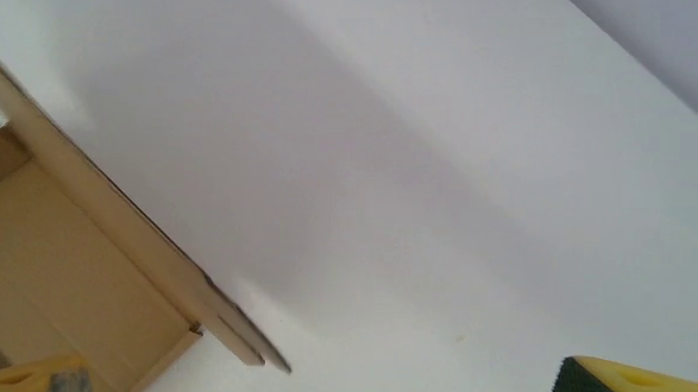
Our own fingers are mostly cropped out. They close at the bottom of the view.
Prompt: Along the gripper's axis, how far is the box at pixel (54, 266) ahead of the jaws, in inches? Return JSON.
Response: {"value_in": 6.1}

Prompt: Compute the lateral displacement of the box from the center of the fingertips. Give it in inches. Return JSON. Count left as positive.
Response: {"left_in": 6.1}

